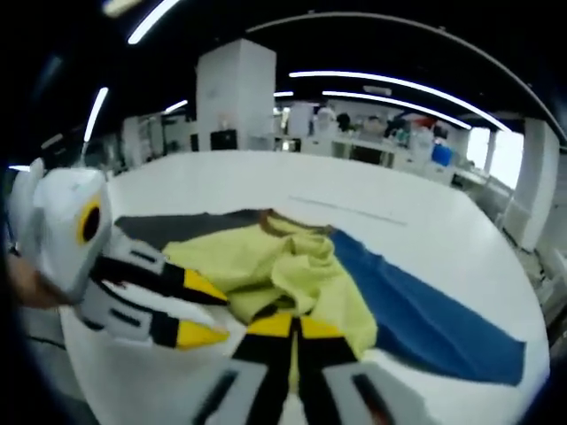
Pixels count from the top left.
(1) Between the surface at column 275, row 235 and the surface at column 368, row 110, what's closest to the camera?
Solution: the surface at column 275, row 235
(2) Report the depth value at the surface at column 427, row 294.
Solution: 0.20 m
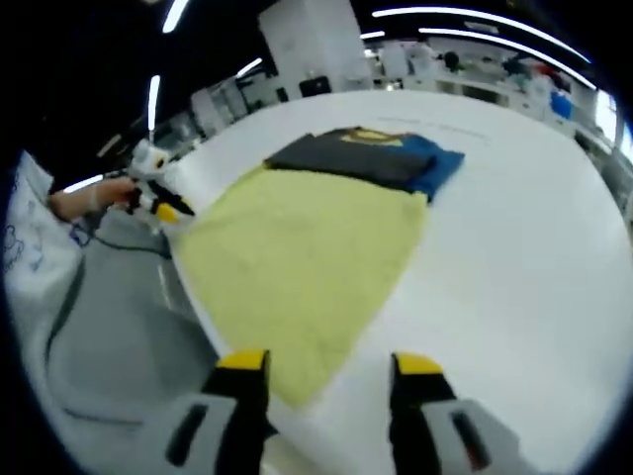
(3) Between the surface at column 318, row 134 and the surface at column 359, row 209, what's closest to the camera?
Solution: the surface at column 359, row 209
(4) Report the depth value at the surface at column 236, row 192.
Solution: 0.36 m
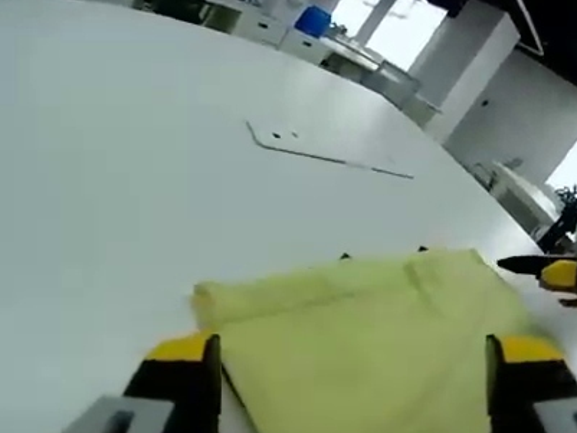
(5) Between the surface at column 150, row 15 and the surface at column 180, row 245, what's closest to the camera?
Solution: the surface at column 180, row 245
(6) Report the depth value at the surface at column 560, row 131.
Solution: 3.11 m
